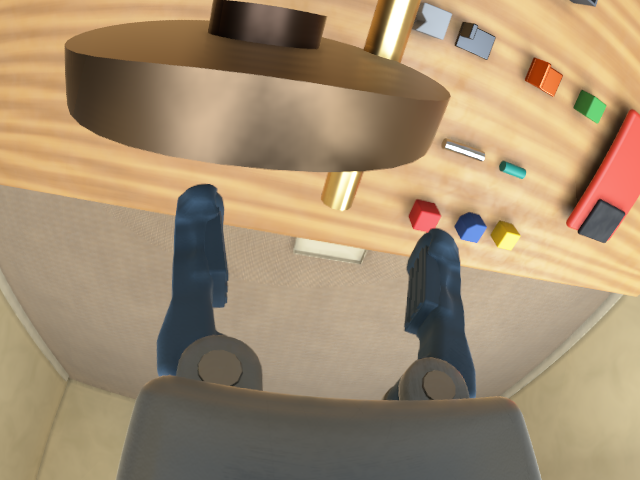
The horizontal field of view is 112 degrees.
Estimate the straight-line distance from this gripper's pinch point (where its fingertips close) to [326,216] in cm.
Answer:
45.0

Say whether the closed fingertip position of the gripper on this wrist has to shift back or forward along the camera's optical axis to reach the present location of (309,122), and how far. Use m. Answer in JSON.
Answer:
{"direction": "back", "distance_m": 0.027}

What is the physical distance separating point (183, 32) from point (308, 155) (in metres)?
0.115

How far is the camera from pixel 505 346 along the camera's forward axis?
2.399 meters

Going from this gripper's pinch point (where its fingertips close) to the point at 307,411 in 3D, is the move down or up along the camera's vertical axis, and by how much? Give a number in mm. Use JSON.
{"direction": "down", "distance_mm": 30}

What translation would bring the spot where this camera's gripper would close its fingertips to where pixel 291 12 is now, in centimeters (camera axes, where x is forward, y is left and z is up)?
(0.9, 1.5, 10.6)

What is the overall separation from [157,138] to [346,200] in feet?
0.735

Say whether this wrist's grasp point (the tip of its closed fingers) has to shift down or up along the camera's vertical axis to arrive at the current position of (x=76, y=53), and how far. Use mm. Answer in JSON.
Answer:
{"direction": "up", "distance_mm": 64}

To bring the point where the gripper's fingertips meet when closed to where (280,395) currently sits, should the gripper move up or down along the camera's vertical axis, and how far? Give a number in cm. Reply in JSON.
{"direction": "down", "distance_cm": 2.9}

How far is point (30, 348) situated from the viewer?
225.3 cm

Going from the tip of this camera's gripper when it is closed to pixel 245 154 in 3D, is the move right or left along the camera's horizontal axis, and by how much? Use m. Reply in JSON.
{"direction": "left", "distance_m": 0.024}

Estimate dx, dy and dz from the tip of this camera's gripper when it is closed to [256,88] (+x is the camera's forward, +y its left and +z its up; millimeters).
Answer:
(-38, 19, 38)

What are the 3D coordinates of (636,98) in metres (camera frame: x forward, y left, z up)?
(0.384, -0.621, 0.278)

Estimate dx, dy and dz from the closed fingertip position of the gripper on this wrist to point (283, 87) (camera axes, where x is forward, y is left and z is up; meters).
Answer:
(-0.037, 0.011, 0.039)

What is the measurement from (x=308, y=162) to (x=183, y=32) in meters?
0.115

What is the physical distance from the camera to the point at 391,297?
1.915 meters

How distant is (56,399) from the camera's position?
8.727ft

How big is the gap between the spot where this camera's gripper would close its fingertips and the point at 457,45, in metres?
0.412

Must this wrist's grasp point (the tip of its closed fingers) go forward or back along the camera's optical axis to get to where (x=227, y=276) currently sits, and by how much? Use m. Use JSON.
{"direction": "back", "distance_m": 0.037}

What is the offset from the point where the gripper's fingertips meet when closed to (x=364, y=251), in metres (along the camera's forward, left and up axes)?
(1.544, -0.227, -0.063)
